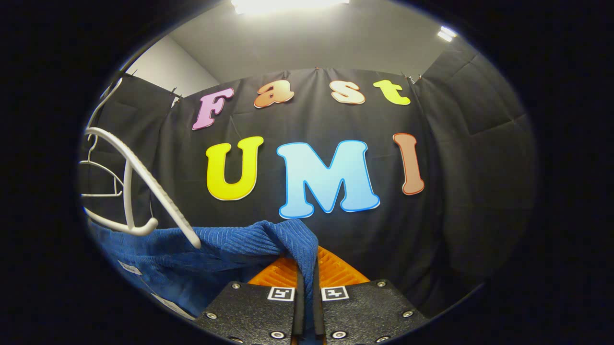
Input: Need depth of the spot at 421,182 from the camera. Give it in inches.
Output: Approx. 19.3 inches.
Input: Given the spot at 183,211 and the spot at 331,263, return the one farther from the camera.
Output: The spot at 183,211.
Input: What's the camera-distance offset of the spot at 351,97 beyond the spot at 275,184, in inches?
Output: Approx. 3.6 inches.
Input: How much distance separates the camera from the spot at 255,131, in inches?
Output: Approx. 24.5 inches.
